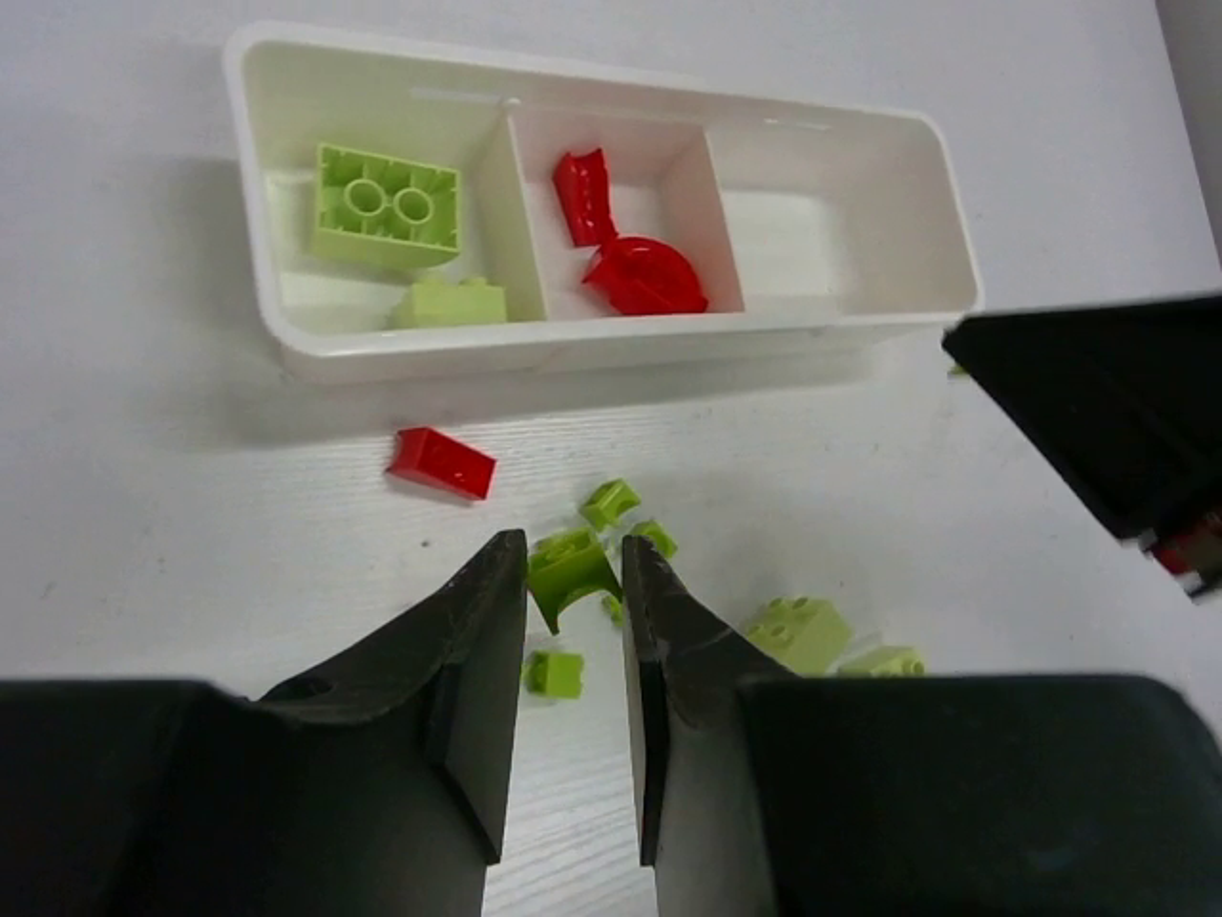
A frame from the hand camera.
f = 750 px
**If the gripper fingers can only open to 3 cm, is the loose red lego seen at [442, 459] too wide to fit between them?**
No

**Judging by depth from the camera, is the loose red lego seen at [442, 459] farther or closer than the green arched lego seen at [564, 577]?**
Farther

